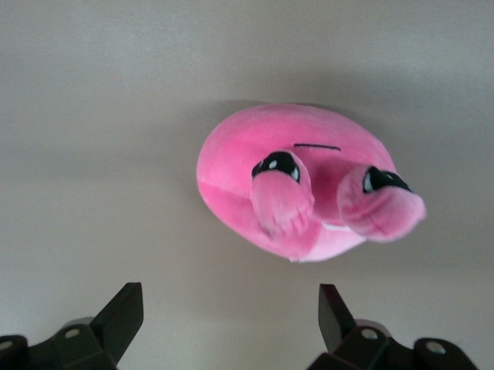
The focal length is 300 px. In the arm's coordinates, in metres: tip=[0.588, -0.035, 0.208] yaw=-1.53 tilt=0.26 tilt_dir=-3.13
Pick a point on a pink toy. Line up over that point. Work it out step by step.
Pink toy: at (301, 182)
Where the gripper would land: (237, 223)
Gap right in the image ≈ 0.041 m
Gap up in the image ≈ 0.058 m
Image right, in the arm's axes = (cos(yaw), sin(yaw)) = (cos(-1.53), sin(-1.53)) = (0.041, -0.999)
Image up, in the arm's axes = (-sin(yaw), cos(yaw)) = (0.999, 0.041)
Move = gap right * image right + gap up * image up = 0.041 * (0.041, -0.999) + 0.058 * (0.999, 0.041) = (0.060, -0.039) m
Target = tip + move = (0.588, -0.035) + (0.060, -0.039) = (0.648, -0.074) m
Distance to move = sqrt(0.060^2 + (-0.039)^2) = 0.072 m
Lined up before moving (within 0.02 m)? 0.072 >= 0.02, so no
